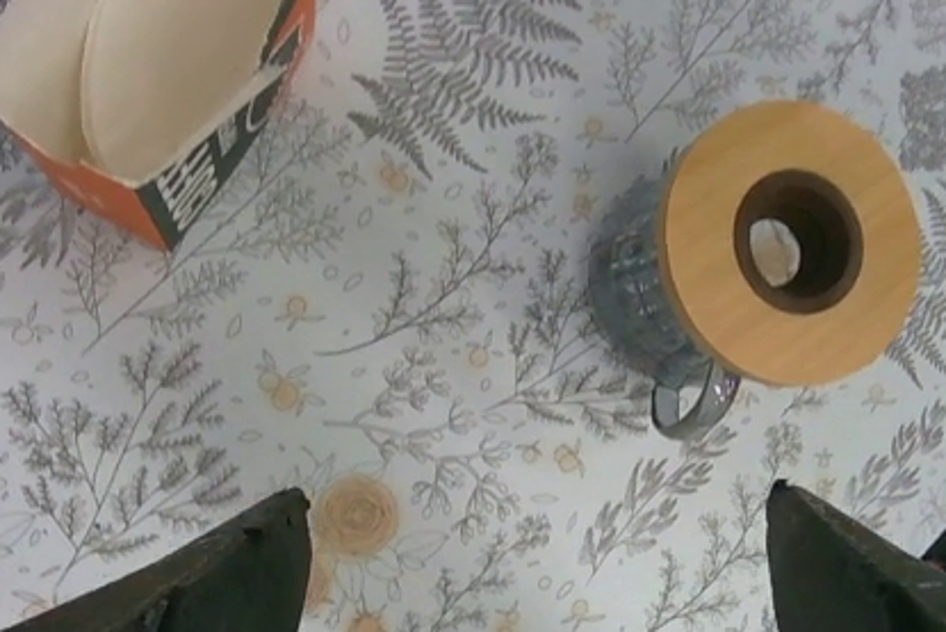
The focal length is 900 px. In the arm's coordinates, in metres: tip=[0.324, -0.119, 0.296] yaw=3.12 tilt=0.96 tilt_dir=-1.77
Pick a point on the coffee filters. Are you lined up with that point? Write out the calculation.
Coffee filters: at (147, 3)
Spot straight below the gripper: (396, 477)
Offset right in the image ≈ -0.098 m
Offset up in the image ≈ 0.169 m
Image right, in the arm's axes = (cos(yaw), sin(yaw)) = (cos(3.12), sin(3.12)) = (-1.000, 0.022)
Image up, in the arm's axes = (-sin(yaw), cos(yaw)) = (-0.022, -1.000)
Move = offset right × image right + offset up × image up = -0.098 × (-1.000, 0.022) + 0.169 × (-0.022, -1.000) = (0.094, -0.171) m
Goal = tip + move = (0.324, -0.119) + (0.094, -0.171) = (0.418, -0.290) m
Distance to move = √(0.094² + (-0.171)²) = 0.195 m
Lined up (within 0.02 m)? 0.195 ≥ 0.02, so no
